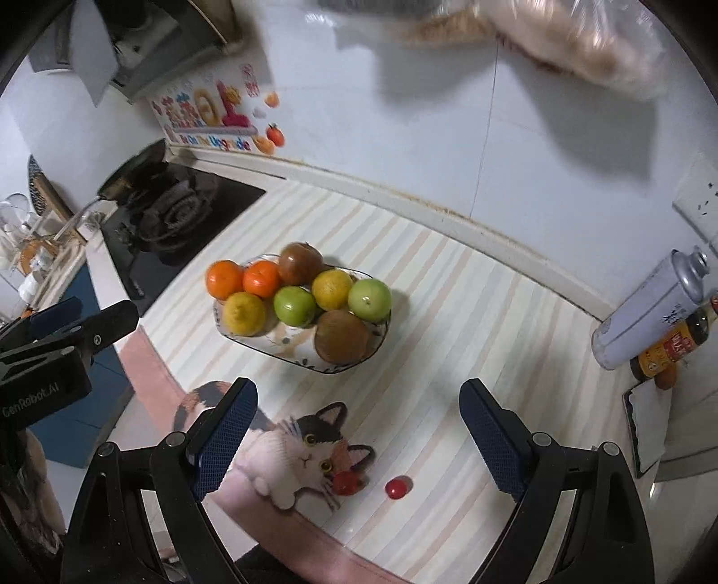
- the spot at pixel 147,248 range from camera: 56.3 cm.
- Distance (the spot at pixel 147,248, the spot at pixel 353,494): 71.8 cm.
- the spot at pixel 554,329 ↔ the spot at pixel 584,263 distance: 11.6 cm.
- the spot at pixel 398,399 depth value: 33.8 cm.
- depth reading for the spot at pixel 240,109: 49.7 cm.
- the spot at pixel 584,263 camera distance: 31.9 cm.
